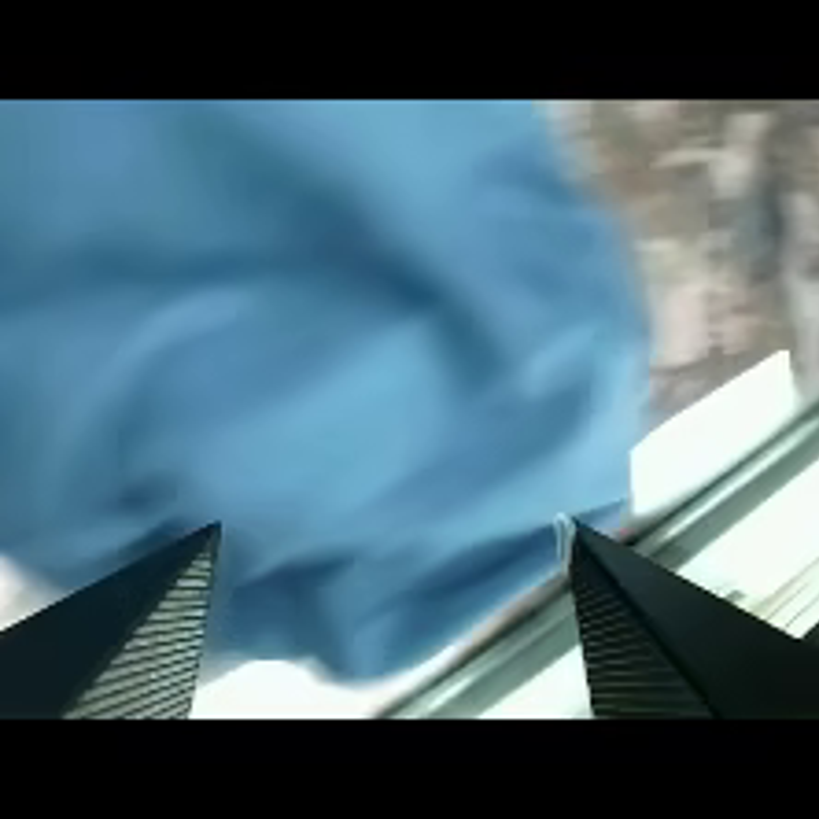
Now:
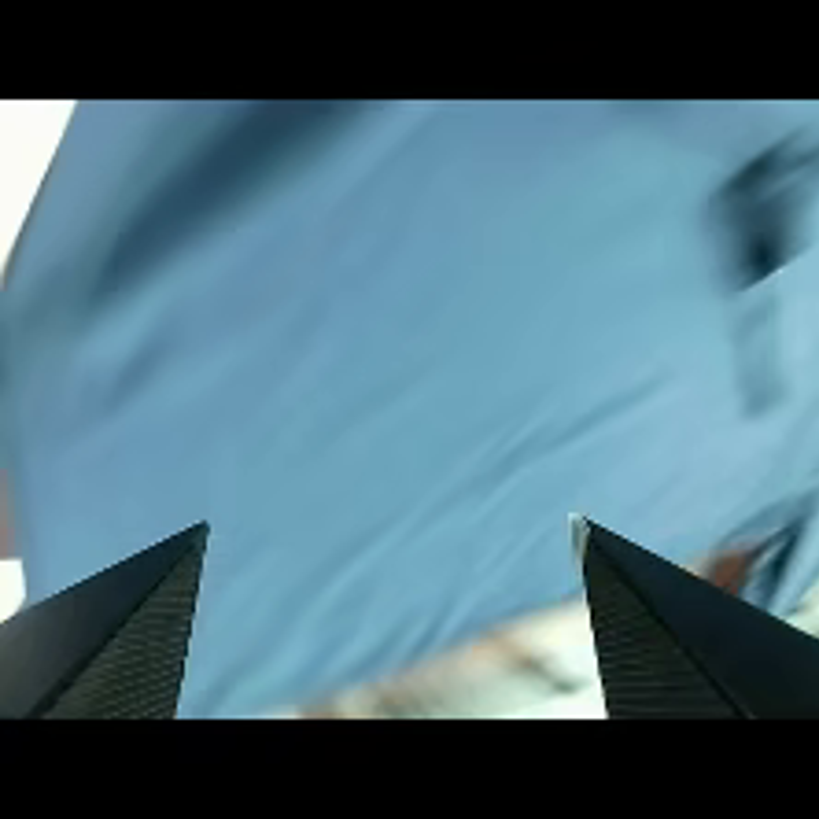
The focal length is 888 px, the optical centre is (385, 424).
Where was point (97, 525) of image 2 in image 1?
out of view
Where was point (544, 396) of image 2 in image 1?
out of view
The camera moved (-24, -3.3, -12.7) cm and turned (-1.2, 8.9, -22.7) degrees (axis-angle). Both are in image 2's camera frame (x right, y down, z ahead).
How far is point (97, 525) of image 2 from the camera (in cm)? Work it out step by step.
In image 1: out of view, so can't triangulate
Depth ~ 27.1 cm
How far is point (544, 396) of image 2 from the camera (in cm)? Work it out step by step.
In image 1: out of view, so can't triangulate
Depth ~ 35.3 cm
